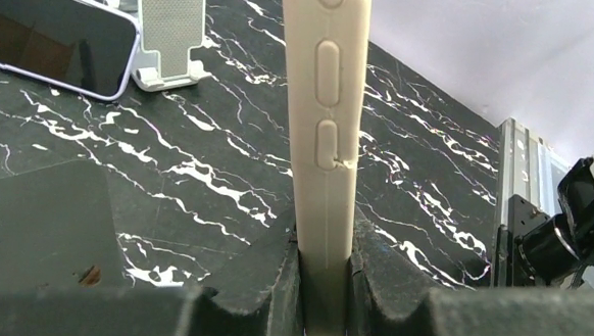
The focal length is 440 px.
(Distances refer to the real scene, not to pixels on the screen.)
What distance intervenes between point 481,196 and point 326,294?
1.631 feet

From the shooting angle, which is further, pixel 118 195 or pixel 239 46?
pixel 239 46

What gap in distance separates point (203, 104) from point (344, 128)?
384mm

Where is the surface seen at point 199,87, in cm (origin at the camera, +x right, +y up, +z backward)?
(-9.8, 8.2, -45.8)

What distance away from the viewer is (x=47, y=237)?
245 mm

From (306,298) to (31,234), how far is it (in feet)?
0.625

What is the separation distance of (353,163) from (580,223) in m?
0.433

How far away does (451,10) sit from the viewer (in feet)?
2.077

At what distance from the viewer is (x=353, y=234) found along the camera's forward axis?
0.106m

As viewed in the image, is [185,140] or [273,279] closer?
[273,279]

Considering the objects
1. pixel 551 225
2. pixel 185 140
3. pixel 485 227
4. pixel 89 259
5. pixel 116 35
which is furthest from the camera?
pixel 485 227

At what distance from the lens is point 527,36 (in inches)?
24.27

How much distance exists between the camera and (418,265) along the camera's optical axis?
1.417 feet

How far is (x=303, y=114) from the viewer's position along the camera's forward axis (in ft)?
0.258

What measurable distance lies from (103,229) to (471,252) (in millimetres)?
373

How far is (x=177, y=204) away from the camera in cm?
36.4

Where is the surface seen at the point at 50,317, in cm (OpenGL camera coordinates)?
(-1.8, -1.1, -3.4)

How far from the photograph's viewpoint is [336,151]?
0.271ft

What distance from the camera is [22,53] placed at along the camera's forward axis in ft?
1.217

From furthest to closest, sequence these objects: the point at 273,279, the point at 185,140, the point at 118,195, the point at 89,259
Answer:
1. the point at 185,140
2. the point at 118,195
3. the point at 89,259
4. the point at 273,279

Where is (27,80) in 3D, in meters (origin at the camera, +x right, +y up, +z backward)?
(-0.222, 0.073, -0.379)

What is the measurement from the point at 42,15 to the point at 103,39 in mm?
47

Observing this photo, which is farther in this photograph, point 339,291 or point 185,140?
point 185,140
